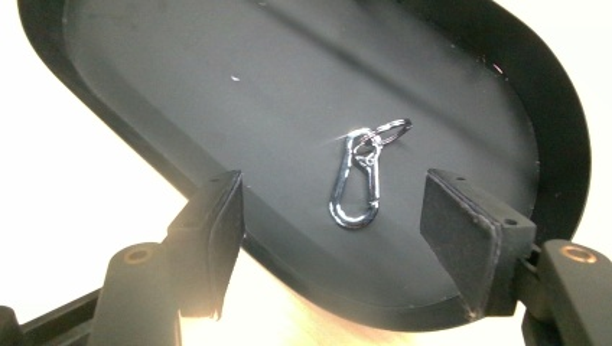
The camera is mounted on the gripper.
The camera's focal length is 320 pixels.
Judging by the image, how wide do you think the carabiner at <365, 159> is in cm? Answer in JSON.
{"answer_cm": 2.0}

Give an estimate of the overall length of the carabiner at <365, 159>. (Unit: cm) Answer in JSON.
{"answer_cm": 5.1}

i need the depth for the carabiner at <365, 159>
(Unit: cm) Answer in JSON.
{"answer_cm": 15.9}

